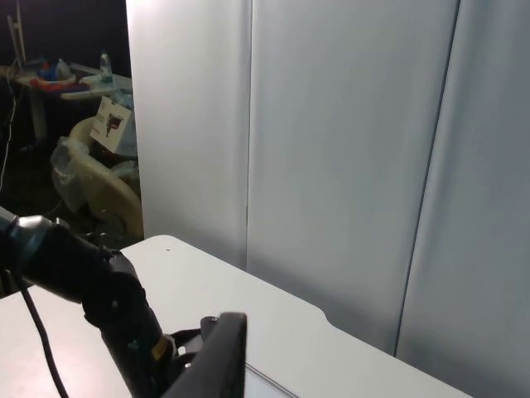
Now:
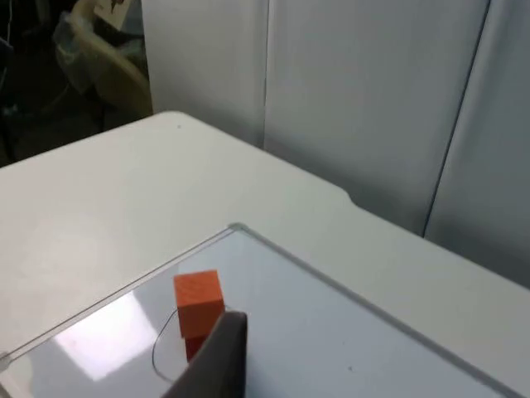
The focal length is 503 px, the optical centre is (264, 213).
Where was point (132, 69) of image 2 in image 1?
[125, 188]
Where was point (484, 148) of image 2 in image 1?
[440, 274]
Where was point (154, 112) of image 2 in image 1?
[145, 232]
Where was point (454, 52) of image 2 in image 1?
[405, 193]
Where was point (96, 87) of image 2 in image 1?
[89, 204]
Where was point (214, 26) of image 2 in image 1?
[200, 162]
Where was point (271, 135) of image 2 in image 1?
[252, 256]
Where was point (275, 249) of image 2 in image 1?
[256, 372]
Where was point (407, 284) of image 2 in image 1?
out of view
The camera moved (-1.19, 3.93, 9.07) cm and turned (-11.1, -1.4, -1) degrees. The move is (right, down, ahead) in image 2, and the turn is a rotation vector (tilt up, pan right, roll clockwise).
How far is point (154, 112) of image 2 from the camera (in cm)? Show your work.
In image 1: (145, 232)
Lens distortion: small
With the camera's turn undone = (145, 232) rotated by (11.1, 1.4, 1) degrees = (157, 132)
Shift in y = 132 - 112 = 20 px
Pixels from centre = 132 - 213 = -81 px
Depth = (focal length * move down - pixels from centre * move ahead) / shift = (503 * 3.93 - (-81) * 9.07) / 20 = (1976.79 - (-734.67)) / 20 = 2711.46 / 20 = 135.6 cm
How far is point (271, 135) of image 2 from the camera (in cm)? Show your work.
In image 1: (252, 256)
Lens distortion: small
With the camera's turn undone = (252, 256) rotated by (11.1, 1.4, 1) degrees = (264, 158)
Shift in y = 158 - 135 = 23 px
Pixels from centre = 158 - 213 = -55 px
Depth = (focal length * move down - pixels from centre * move ahead) / shift = (503 * 3.93 - (-55) * 9.07) / 23 = (1976.79 - (-498.85)) / 23 = 2475.64 / 23 = 107.6 cm
